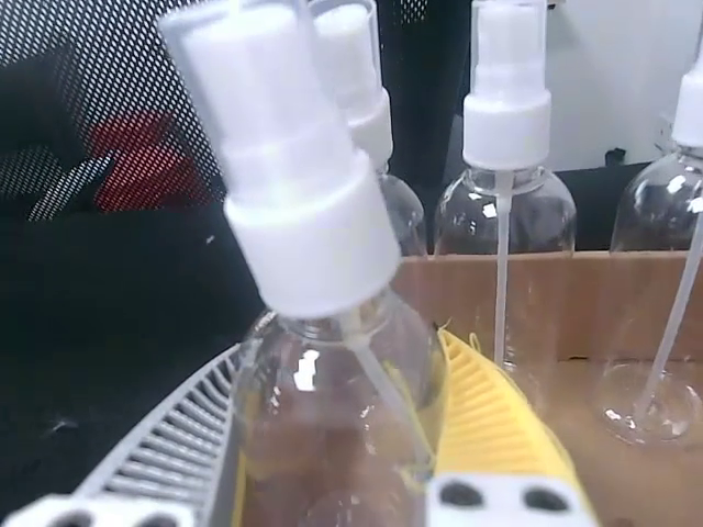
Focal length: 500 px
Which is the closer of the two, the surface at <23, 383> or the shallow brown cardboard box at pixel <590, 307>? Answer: shallow brown cardboard box at pixel <590, 307>
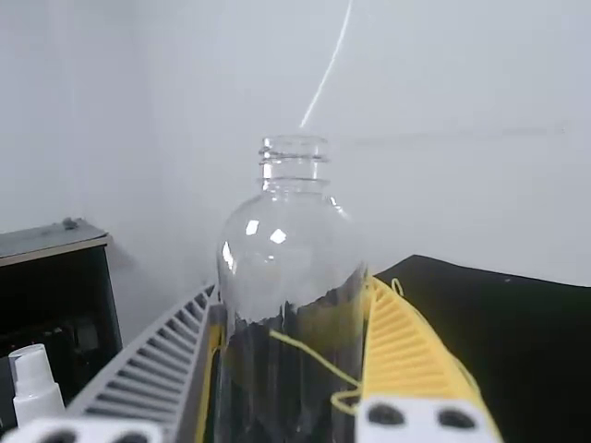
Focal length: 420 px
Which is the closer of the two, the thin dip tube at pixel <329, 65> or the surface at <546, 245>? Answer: surface at <546, 245>
